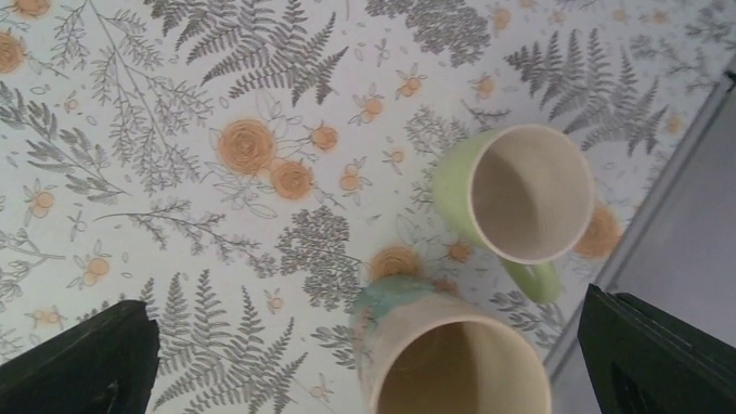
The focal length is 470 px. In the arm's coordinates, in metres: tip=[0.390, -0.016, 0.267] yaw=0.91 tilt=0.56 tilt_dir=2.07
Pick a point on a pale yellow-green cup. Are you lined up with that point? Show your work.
Pale yellow-green cup: at (512, 181)
Going straight down, the gripper lands at: (300, 227)
Gap right in the image: about 0.159 m
Gap up in the image: about 0.032 m
Image right, in the arm's axes = (cos(yaw), sin(yaw)) = (cos(0.91), sin(0.91)) = (0.614, 0.790)
Image up, in the arm's axes = (-sin(yaw), cos(yaw)) = (-0.790, 0.614)
Move = gap right * image right + gap up * image up = 0.159 * (0.614, 0.790) + 0.032 * (-0.790, 0.614) = (0.072, 0.145) m
New position = tip + move = (0.390, -0.016) + (0.072, 0.145) = (0.462, 0.129) m
Distance to move = sqrt(0.072^2 + 0.145^2) = 0.162 m
Lined up (within 0.02 m)? 0.162 >= 0.02, so no
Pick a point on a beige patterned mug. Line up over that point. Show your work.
Beige patterned mug: at (446, 362)
Going straight down, the gripper lands at: (300, 227)
Gap right in the image: about 0.098 m
Gap up in the image: about -0.094 m
Image right, in the arm's axes = (cos(yaw), sin(yaw)) = (cos(0.91), sin(0.91)) = (0.614, 0.790)
Image up, in the arm's axes = (-sin(yaw), cos(yaw)) = (-0.790, 0.614)
Move = gap right * image right + gap up * image up = 0.098 * (0.614, 0.790) + (-0.094) * (-0.790, 0.614) = (0.134, 0.020) m
New position = tip + move = (0.390, -0.016) + (0.134, 0.020) = (0.524, 0.004) m
Distance to move = sqrt(0.134^2 + 0.020^2) = 0.135 m
Already lined up (within 0.02 m)? 0.135 >= 0.02, so no
